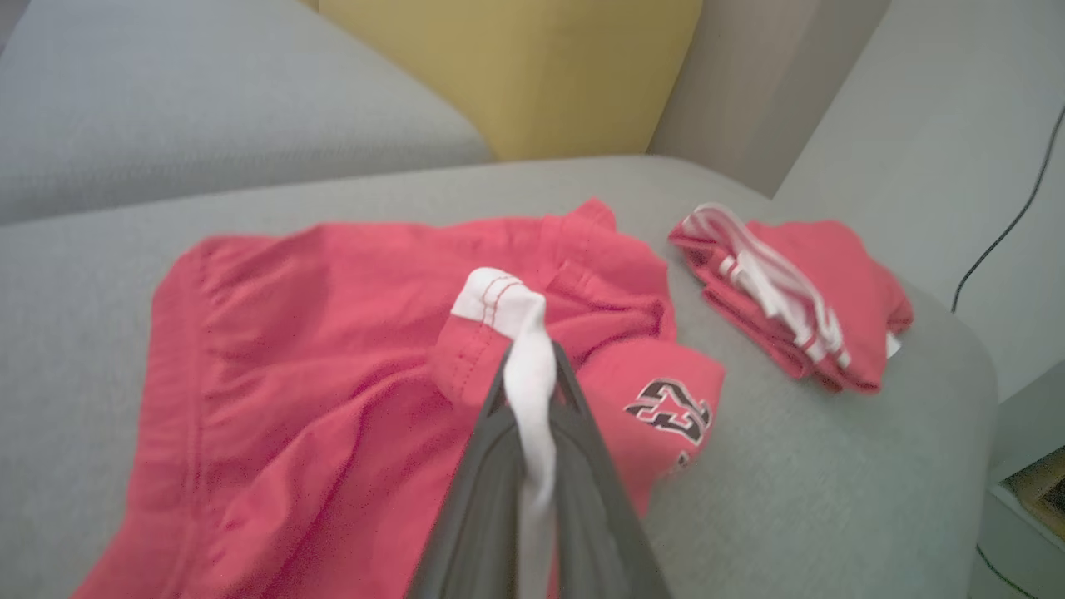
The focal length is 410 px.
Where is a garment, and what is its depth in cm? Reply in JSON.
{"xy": [800, 288], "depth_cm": 25.2}
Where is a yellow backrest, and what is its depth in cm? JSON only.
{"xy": [556, 69], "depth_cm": 55.7}
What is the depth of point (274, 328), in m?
0.153
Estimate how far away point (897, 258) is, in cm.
73.6
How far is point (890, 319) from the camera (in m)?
0.317
